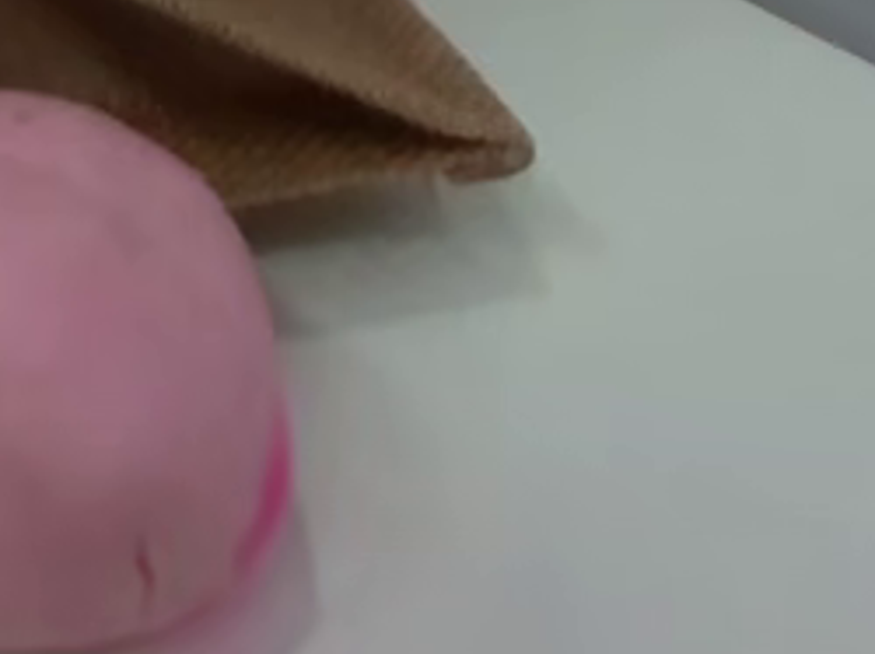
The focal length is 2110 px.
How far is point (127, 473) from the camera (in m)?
0.213
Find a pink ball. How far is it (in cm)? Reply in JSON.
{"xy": [8, 400], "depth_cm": 21.3}
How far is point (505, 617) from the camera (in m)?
0.239
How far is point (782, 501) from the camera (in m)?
0.255
